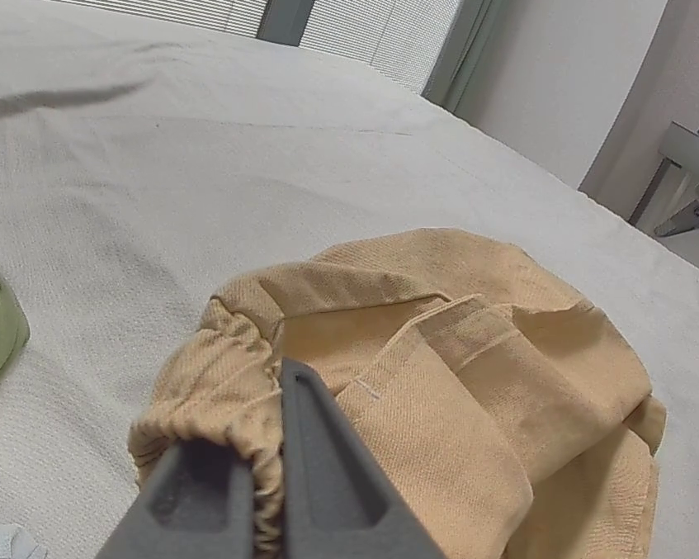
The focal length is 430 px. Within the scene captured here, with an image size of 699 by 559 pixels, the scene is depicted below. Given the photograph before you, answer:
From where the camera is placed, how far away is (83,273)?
244 millimetres

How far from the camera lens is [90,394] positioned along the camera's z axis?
0.20 m

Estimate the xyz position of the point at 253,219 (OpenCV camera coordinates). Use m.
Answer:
(-0.085, -0.052, 0.378)

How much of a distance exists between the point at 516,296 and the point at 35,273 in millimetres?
325

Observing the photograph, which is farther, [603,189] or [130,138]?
[603,189]

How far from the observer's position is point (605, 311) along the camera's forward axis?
539 millimetres

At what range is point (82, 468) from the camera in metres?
0.17

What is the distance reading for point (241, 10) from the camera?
1206mm

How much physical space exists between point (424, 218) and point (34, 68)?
21.14 inches

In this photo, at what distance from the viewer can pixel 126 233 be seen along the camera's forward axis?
0.29 meters

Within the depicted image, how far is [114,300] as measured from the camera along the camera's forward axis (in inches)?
9.57

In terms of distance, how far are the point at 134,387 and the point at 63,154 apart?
0.23 m

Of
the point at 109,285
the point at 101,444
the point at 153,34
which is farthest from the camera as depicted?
the point at 153,34

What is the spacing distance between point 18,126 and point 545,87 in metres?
2.14

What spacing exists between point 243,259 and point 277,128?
0.32 metres

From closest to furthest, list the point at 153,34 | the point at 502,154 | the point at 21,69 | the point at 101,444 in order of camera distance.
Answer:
the point at 101,444
the point at 21,69
the point at 153,34
the point at 502,154

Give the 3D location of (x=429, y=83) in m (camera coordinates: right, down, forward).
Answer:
(0.427, -0.937, 1.987)

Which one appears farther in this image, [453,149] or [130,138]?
[453,149]

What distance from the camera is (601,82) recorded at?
67.56 inches

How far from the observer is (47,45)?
18.60 inches

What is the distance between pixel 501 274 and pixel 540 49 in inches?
77.91

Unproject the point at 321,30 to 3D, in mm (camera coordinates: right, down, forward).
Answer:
(-78, -909, 1404)

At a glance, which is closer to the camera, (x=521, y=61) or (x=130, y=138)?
(x=130, y=138)
